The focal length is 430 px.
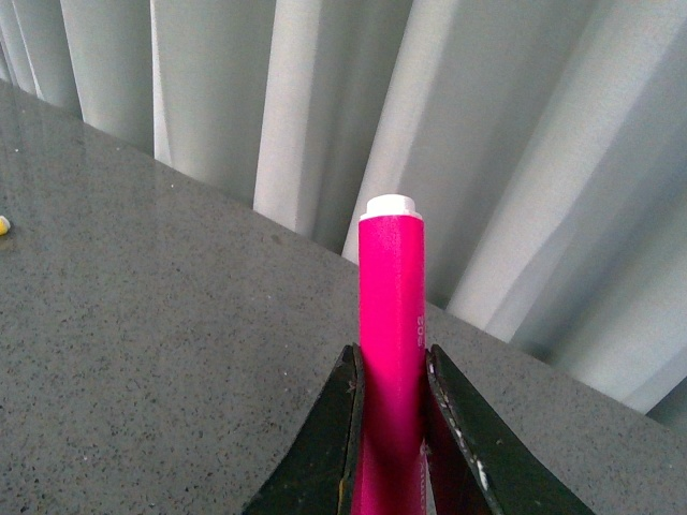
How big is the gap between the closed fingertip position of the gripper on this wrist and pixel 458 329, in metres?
0.317

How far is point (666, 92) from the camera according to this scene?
26.4cm

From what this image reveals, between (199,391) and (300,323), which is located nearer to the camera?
(199,391)

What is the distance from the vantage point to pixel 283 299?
0.379 metres

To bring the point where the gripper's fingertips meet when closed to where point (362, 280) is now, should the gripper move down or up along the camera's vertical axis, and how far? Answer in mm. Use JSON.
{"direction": "up", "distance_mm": 19}

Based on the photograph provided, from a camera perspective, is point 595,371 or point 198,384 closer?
point 198,384

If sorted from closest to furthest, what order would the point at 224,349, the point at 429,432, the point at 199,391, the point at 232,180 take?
the point at 429,432 → the point at 199,391 → the point at 224,349 → the point at 232,180

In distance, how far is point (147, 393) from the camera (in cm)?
27.8

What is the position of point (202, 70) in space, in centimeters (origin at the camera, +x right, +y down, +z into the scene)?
(-14.8, -20.0, 44.1)

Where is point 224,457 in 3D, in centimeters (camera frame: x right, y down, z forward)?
(-7.2, 11.8, 25.6)

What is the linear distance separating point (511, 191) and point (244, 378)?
26.4 cm

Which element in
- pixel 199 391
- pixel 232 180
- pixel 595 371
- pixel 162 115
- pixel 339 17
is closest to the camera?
pixel 199 391

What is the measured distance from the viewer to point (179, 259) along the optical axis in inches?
15.35

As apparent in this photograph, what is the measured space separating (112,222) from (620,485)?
480mm

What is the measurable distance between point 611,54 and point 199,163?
1.365ft

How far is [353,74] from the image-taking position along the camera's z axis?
1.303 feet

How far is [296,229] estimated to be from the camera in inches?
18.41

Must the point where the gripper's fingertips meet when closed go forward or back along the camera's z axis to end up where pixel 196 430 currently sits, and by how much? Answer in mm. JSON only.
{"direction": "forward", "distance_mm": 166}

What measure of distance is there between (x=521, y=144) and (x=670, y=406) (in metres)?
0.271

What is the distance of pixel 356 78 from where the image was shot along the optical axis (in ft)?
1.310

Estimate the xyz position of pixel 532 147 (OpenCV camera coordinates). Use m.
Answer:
(0.151, -0.092, 0.340)

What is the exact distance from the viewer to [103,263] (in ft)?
1.198

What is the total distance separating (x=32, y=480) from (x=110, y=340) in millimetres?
99

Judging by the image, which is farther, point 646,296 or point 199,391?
point 646,296

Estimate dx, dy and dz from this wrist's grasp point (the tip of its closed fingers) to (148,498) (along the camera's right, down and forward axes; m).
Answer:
(-0.114, 0.106, 0.130)

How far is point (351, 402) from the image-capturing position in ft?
0.253

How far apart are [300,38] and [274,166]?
0.419ft
